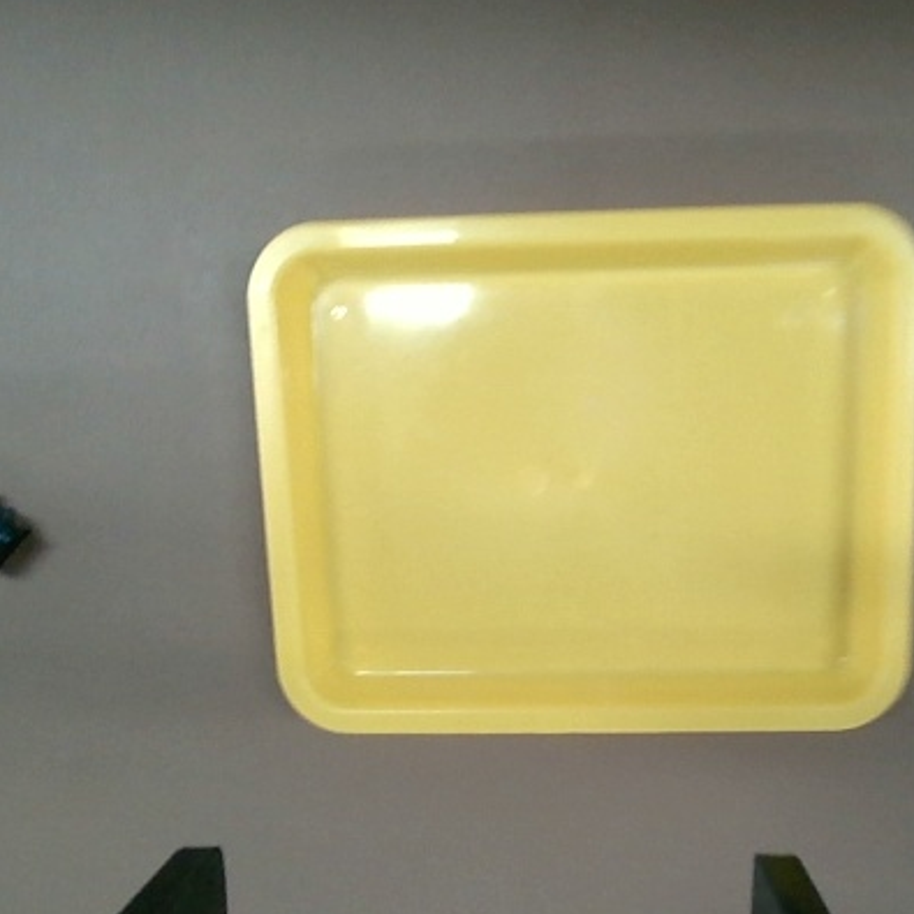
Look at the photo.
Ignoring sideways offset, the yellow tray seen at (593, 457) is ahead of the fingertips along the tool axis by 32.5 centimeters.
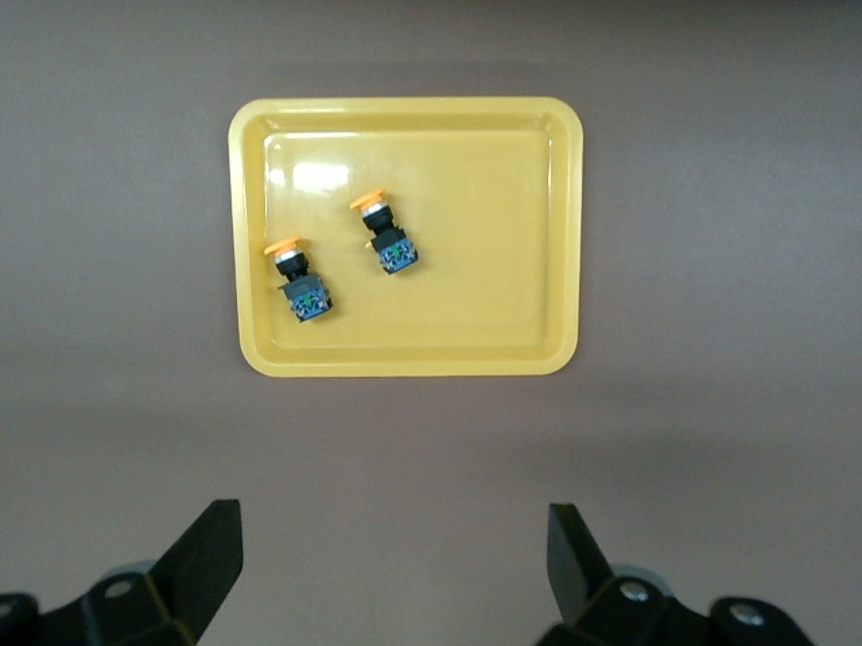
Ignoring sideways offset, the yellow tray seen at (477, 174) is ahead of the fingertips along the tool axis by 37.7 centimeters.
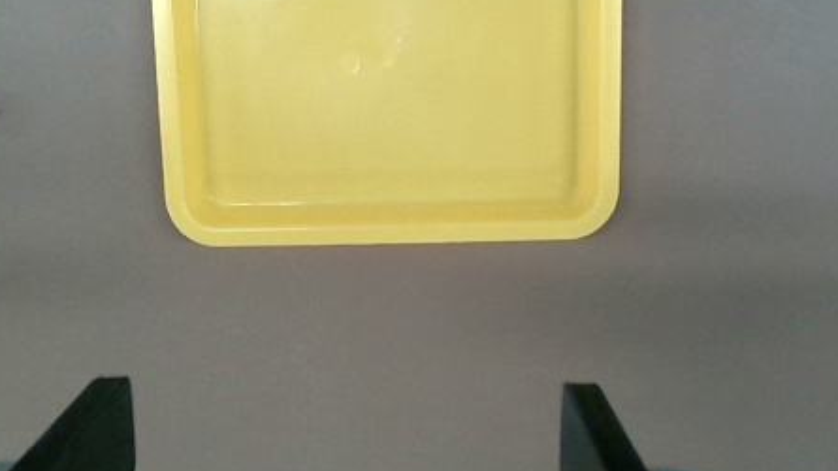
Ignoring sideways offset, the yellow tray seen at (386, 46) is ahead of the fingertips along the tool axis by 39.5 centimeters.
